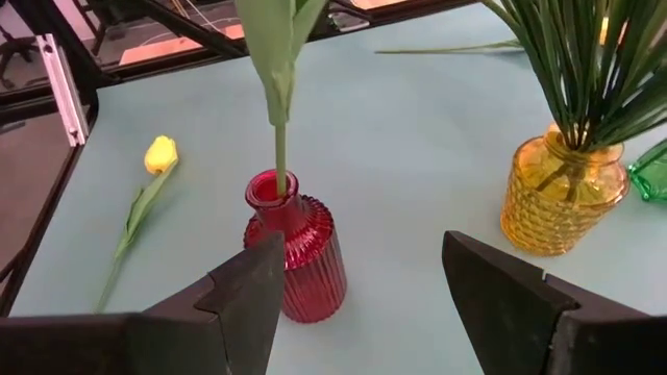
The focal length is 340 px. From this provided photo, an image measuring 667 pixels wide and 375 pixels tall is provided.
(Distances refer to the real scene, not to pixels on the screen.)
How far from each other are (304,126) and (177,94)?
0.753ft

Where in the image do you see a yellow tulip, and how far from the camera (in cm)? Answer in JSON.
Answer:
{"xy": [273, 63], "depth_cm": 10.9}

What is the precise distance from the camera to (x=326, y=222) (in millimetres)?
212

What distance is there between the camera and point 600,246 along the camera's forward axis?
27.6 centimetres

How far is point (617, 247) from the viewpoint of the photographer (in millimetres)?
274

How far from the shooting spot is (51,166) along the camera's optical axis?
1.418ft

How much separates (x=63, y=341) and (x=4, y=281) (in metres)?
0.411

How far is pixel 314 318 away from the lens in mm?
254

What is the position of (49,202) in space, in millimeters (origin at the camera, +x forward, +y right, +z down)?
(385, -333, 16)

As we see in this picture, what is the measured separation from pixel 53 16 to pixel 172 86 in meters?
0.158

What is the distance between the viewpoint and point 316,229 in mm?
204

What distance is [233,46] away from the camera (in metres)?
0.548

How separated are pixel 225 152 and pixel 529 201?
324mm

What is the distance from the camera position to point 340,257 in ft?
0.794

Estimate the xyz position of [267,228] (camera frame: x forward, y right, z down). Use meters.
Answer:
(0.191, -0.041, 0.023)

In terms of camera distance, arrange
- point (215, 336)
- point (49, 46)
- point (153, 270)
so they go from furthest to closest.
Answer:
point (49, 46), point (153, 270), point (215, 336)

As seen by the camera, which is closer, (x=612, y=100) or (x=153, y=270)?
(x=612, y=100)

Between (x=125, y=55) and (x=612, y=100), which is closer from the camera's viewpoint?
(x=612, y=100)

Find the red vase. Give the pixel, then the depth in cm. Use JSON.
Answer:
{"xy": [294, 248], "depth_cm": 19.7}

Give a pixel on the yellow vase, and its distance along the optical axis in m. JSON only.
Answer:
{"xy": [559, 196], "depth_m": 0.224}
